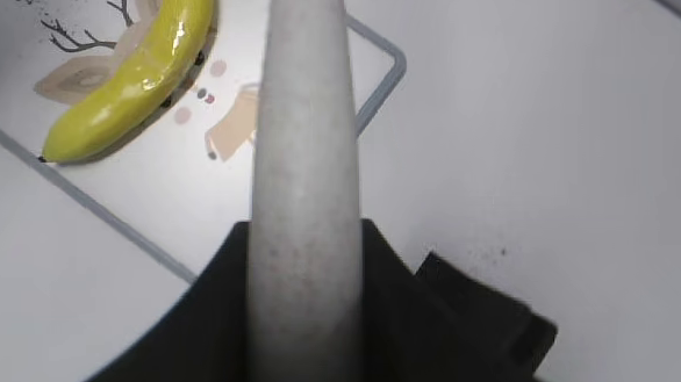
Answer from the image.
How distant is the pale knife handle at pixel x=306, y=121 from the gripper fingertips? Report lengths in cm. Round it. Use a full sentence.
The straight-line distance between the gripper tips and the pale knife handle at pixel x=306, y=121 is 4 cm.
